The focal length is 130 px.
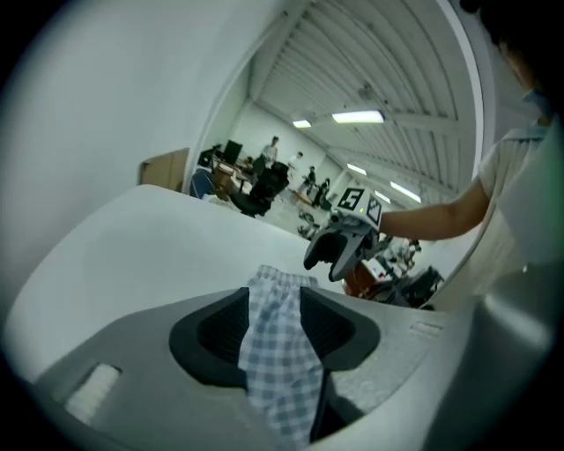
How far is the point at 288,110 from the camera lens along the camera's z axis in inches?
137.70

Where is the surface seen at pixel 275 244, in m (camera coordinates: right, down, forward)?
(-0.010, 0.054, 0.343)

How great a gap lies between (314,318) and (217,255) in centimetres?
19.8

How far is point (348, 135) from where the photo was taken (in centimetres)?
315.6

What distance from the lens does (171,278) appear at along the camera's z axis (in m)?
0.152

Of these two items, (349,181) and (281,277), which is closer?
(281,277)

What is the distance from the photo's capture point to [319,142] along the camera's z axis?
175.62 inches

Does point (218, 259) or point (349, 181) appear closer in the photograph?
point (218, 259)

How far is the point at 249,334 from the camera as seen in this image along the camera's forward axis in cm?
14.6

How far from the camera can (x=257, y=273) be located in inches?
9.43

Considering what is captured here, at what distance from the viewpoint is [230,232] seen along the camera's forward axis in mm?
295

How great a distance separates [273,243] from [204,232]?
0.170 meters

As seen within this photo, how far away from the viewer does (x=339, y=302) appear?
76mm

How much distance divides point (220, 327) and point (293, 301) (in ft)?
0.580

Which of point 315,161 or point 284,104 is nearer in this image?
point 284,104

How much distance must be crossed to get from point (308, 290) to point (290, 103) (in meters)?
4.537

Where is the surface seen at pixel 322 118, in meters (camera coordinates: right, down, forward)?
(1.186, -2.906, 3.022)
